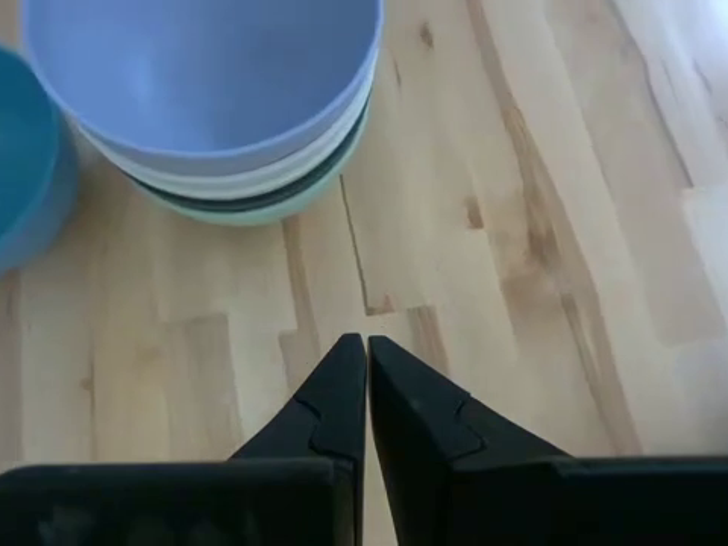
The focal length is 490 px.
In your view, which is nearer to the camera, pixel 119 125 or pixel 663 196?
pixel 119 125

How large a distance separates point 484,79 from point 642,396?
0.233 meters

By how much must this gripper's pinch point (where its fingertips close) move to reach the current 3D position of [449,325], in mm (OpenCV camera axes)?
(50, 14, 203)

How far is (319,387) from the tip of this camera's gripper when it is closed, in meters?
0.034

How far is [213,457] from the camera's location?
0.286m

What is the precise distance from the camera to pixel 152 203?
324mm

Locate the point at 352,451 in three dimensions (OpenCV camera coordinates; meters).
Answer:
(-0.001, 0.022, 0.061)

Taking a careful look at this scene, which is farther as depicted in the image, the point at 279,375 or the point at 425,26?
the point at 425,26

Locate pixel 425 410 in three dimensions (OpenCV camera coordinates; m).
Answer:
(0.009, 0.020, 0.073)

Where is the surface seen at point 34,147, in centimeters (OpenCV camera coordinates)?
(-21.9, -8.3, 31.1)

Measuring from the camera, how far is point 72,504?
33 mm

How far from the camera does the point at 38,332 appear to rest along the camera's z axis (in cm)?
29.9

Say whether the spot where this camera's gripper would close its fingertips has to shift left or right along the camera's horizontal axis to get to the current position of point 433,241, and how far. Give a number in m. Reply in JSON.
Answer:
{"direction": "right", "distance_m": 0.041}

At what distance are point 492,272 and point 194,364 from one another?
0.644 ft

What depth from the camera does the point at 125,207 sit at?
1.057 ft

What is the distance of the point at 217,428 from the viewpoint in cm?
29.0

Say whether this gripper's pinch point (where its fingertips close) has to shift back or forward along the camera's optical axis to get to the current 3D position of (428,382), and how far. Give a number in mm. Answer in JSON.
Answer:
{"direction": "back", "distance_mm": 27}

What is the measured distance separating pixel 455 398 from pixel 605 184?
1.024 feet

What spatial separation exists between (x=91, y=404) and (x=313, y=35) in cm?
24.9

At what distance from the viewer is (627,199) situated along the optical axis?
338mm

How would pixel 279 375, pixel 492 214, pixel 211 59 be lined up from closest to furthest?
pixel 211 59
pixel 279 375
pixel 492 214

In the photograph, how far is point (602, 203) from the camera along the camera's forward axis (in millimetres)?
337

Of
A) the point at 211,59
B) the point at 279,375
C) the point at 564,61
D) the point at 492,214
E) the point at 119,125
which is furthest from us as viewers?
the point at 564,61

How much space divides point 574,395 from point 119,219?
0.311 m

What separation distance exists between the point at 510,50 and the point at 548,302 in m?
0.186

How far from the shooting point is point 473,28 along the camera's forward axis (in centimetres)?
36.8
